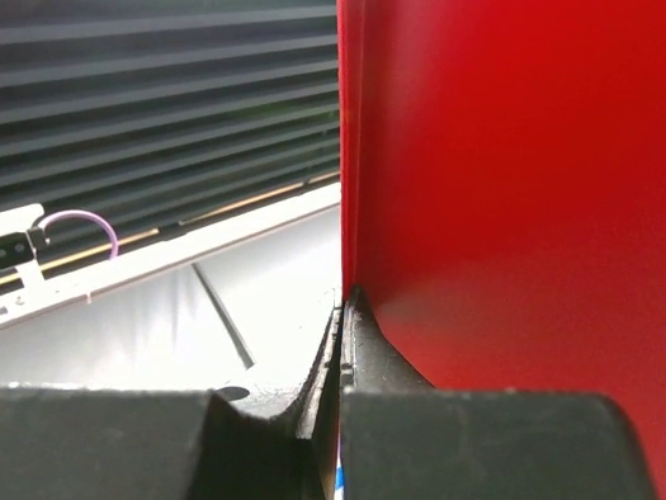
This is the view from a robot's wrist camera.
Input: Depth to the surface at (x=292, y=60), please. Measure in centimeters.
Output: 266.5 centimeters
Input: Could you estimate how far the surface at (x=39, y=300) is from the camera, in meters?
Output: 0.672 meters
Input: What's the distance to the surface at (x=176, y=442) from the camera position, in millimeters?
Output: 33 millimeters
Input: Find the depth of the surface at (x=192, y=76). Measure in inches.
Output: 95.4 inches
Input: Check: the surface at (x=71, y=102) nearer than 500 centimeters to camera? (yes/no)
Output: Yes
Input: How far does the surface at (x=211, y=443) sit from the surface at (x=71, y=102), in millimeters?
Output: 2482 millimeters
